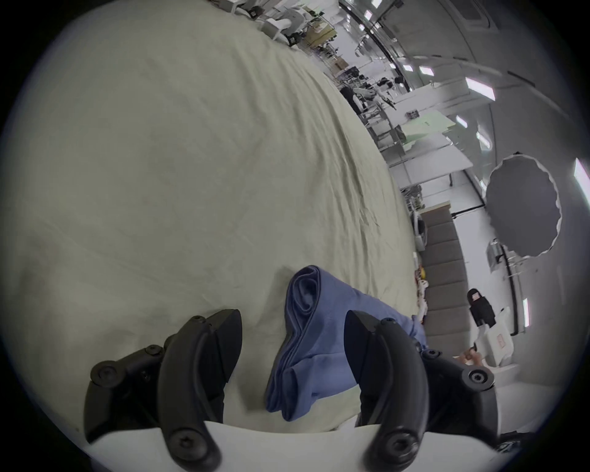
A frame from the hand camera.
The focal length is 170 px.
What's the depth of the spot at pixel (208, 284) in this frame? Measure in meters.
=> roughly 0.092m
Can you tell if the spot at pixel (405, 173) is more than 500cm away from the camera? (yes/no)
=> no
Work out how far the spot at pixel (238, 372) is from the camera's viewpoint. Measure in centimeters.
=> roughly 8.8cm
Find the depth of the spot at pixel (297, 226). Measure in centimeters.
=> roughly 16.2cm
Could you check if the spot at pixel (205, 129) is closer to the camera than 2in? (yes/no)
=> no
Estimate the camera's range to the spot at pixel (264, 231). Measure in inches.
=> roughly 5.2in
